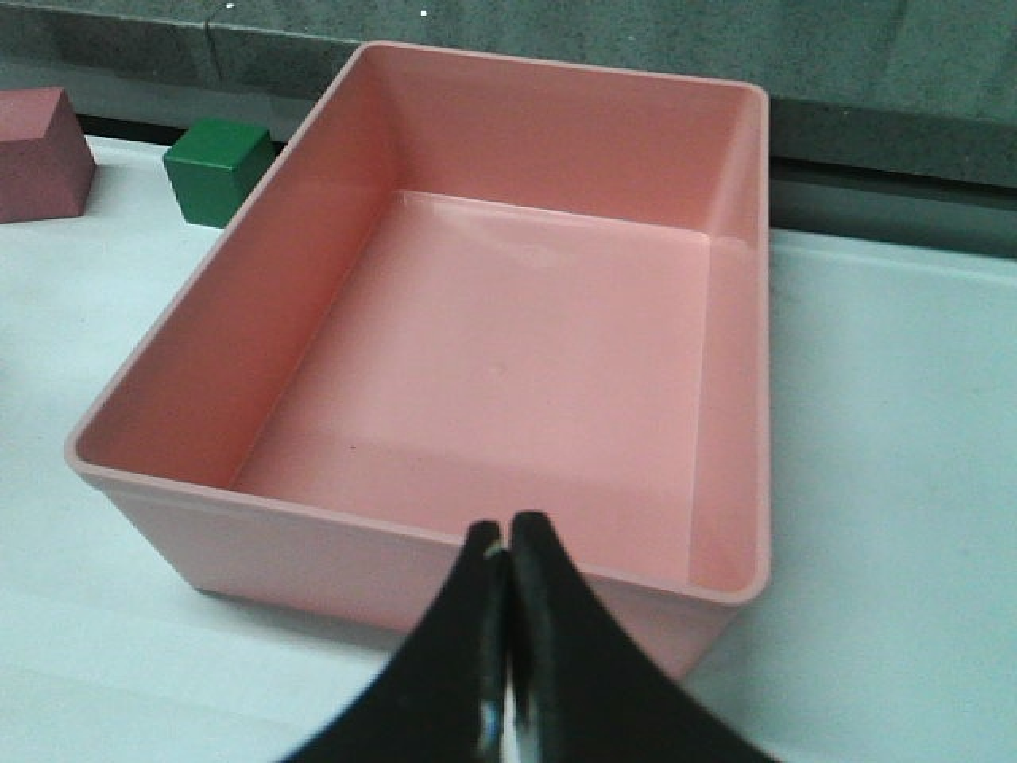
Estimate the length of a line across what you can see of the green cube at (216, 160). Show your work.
Real size ≈ 6.6 cm
Opposite edges: (181, 208), (242, 125)
Apparent size = sqrt((242 - 181)^2 + (208 - 125)^2) = 103 px
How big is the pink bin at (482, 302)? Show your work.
Real size ≈ 23.7 cm
Opposite edges: (163, 316), (766, 385)
Apparent size = sqrt((766 - 163)^2 + (385 - 316)^2) = 607 px
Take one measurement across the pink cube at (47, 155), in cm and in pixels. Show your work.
Real size ≈ 8.1 cm
Opposite edges: (47, 88), (47, 216)
Apparent size = 216 - 88 = 128 px
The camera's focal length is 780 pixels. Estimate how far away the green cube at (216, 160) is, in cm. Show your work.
Distance from the camera = focal length * real size / apparent size = 780 * 6.6 / 103 = 50.0 cm
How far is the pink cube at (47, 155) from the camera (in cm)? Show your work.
Distance from the camera = focal length * real size / apparent size = 780 * 8.1 / 128 = 49.4 cm
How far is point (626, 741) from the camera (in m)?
0.062
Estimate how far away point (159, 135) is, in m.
0.577
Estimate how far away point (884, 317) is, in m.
0.468
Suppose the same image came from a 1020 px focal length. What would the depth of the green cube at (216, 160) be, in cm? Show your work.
Distance from the camera = focal length * real size / apparent size = 1020 * 6.6 / 103 = 65.4 cm
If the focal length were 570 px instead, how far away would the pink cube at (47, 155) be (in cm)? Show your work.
Distance from the camera = focal length * real size / apparent size = 570 * 8.1 / 128 = 36.1 cm
